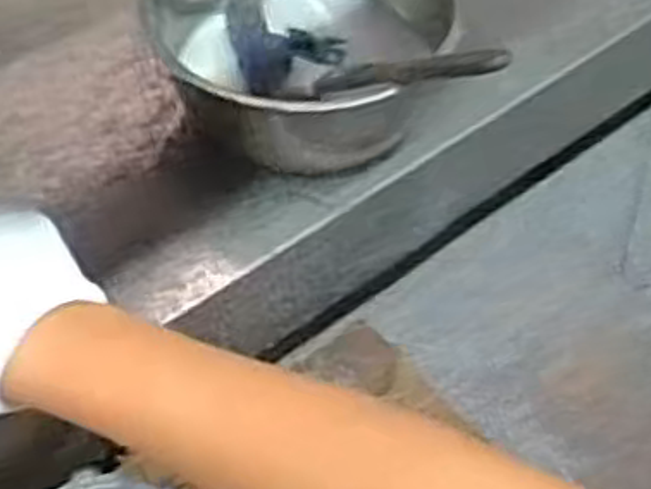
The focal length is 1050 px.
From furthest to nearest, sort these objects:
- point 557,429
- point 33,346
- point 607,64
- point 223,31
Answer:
point 607,64 → point 223,31 → point 557,429 → point 33,346

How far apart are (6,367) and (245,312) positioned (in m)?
0.217

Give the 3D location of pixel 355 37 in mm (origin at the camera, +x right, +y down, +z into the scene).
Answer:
(21, -135, 718)

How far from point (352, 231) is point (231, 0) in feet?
0.601

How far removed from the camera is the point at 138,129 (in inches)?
27.65

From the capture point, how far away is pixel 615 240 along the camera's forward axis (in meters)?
0.794

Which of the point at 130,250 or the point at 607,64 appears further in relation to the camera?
the point at 607,64

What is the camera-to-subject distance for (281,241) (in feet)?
2.100

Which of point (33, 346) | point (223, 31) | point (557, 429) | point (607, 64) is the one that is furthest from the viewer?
point (607, 64)

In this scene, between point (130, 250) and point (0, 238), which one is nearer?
point (0, 238)

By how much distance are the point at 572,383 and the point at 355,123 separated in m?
0.206

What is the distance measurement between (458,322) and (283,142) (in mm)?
157

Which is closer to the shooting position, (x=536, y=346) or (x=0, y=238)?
(x=0, y=238)

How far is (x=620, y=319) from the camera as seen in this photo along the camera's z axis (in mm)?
676

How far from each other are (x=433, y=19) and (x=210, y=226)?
200 mm

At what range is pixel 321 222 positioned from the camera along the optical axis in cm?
66.1

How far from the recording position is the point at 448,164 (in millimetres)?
709

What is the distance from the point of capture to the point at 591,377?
0.635 metres

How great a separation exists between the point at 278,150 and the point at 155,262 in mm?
101

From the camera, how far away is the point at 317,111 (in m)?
0.640

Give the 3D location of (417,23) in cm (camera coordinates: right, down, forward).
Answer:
(6.1, -14.2, 70.4)

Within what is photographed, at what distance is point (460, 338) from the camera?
657 millimetres

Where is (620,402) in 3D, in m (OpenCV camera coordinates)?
(0.180, 0.095, 0.622)
